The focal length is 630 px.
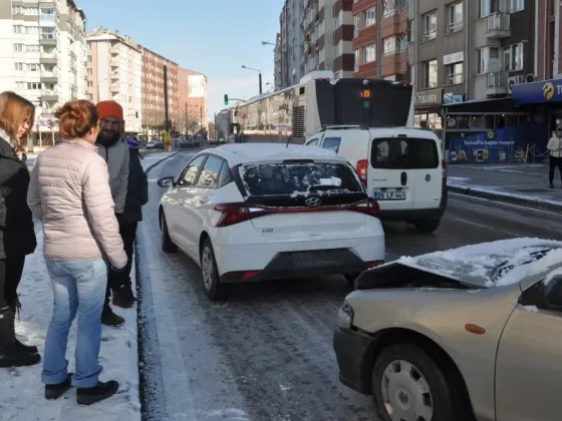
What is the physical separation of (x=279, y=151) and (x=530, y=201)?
33.4 feet

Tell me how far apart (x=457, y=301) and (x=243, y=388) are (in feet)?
5.76

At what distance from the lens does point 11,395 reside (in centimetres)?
372

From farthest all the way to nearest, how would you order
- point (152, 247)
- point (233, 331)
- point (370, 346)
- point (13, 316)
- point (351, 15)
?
point (351, 15) > point (152, 247) > point (233, 331) > point (13, 316) > point (370, 346)

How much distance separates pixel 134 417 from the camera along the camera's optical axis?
347 cm

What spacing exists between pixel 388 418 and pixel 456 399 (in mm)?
521

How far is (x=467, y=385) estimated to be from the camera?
9.65 feet

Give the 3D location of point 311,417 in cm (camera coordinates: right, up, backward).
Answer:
(18, -122, -372)

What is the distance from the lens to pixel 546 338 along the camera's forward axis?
2.61 metres

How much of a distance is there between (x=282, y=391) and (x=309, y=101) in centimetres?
1473

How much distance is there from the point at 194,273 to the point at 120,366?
11.0ft

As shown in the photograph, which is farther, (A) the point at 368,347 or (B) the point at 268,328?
(B) the point at 268,328

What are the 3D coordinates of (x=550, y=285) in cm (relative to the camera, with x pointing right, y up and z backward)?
(110, -31, -260)

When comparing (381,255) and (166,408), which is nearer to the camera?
(166,408)

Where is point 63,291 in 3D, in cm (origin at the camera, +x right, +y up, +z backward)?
(-124, -46, -356)

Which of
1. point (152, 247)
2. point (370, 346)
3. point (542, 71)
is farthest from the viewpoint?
point (542, 71)

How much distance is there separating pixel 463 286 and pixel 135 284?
4378 millimetres

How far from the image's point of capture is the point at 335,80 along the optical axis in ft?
58.7

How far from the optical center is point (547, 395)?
2596 millimetres

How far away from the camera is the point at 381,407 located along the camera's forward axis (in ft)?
11.2

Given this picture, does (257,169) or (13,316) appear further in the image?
(257,169)

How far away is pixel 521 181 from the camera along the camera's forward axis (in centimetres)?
1993

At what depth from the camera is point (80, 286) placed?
11.4 ft
